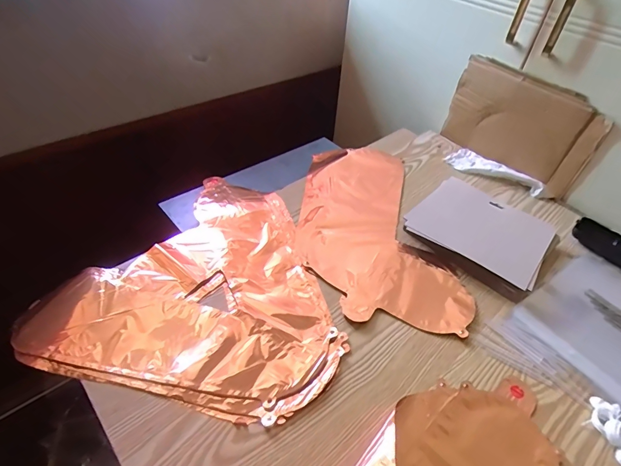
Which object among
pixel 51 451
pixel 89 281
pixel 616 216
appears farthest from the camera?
pixel 51 451

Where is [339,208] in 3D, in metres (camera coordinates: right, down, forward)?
(0.052, -0.043, 0.669)

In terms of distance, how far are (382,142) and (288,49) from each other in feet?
1.964

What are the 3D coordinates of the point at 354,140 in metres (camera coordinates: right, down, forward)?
(0.140, -0.300, 1.210)

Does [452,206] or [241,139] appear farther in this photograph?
[241,139]

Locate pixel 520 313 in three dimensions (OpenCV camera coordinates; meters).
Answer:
(0.294, 0.112, 0.525)

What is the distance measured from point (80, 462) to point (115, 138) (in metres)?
0.685

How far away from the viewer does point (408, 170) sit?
76.5 centimetres

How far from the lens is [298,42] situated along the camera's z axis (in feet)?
3.992

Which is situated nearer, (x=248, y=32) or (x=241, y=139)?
(x=248, y=32)

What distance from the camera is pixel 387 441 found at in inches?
14.63

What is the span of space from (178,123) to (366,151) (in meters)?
0.498

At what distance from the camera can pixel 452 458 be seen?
1.278 ft

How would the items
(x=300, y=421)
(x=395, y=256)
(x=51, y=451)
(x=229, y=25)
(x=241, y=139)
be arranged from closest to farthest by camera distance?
(x=300, y=421)
(x=395, y=256)
(x=51, y=451)
(x=229, y=25)
(x=241, y=139)

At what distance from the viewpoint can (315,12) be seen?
115.1cm

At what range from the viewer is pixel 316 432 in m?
0.400

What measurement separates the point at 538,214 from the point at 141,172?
2.932 feet

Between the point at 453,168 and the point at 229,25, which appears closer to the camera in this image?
the point at 453,168

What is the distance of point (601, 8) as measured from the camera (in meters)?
0.575

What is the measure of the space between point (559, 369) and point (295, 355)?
0.332 m

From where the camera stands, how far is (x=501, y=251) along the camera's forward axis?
61.0 centimetres

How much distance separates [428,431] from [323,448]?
4.54 inches

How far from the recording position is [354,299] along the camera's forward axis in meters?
0.522
